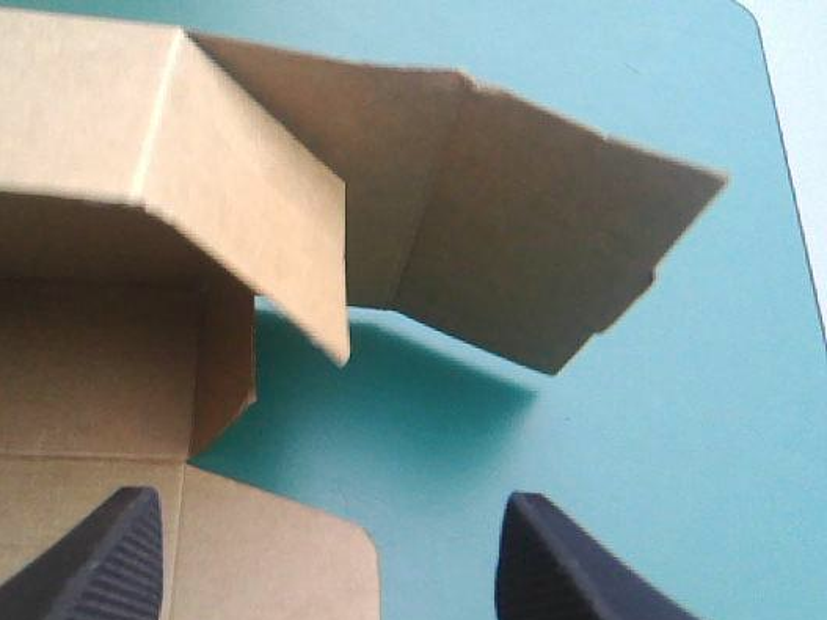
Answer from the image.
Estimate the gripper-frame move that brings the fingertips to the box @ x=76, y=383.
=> 0.127m left, then 0.086m down, then 0.256m forward.
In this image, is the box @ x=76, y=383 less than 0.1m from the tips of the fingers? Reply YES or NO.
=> NO.
